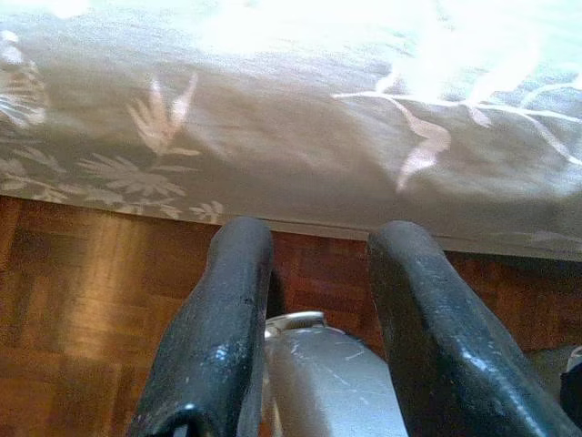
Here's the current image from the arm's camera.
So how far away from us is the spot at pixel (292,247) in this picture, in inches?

The depth is 26 in.

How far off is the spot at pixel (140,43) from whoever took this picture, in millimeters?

It's about 238 mm away.

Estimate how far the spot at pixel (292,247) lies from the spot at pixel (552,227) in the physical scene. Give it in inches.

16 in

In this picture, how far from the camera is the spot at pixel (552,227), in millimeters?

Close to 303 mm.

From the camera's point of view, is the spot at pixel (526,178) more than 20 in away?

no

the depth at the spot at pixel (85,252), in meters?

I'd say 0.66 m.

